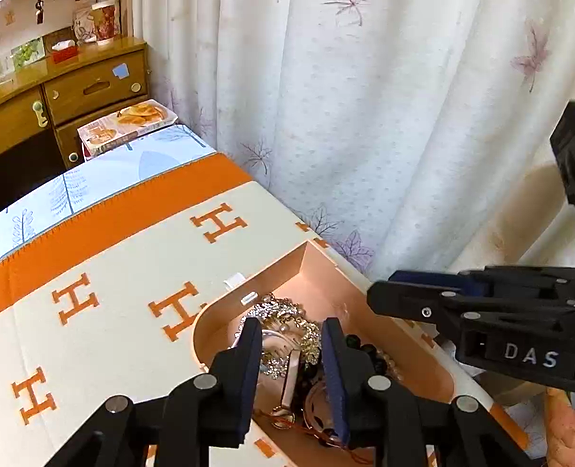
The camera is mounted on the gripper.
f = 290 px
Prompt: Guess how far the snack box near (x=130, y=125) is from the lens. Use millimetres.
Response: 629 mm

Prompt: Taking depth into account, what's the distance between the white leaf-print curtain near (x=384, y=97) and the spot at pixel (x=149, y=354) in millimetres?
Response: 361 mm

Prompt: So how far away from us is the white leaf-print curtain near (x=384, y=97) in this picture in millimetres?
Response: 308 mm

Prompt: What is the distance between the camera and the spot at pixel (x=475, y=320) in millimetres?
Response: 83 mm

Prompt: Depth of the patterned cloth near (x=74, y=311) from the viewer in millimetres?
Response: 218 mm

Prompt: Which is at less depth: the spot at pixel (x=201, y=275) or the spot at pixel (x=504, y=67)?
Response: The spot at pixel (x=504, y=67)

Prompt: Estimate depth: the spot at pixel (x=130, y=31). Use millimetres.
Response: 784 mm

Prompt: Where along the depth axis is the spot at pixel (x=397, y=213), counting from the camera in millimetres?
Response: 315 mm

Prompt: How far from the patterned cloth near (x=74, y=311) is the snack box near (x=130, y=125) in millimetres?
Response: 571 mm

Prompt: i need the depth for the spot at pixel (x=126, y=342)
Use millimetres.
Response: 210 mm

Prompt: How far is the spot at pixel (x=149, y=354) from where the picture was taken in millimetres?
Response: 208 mm

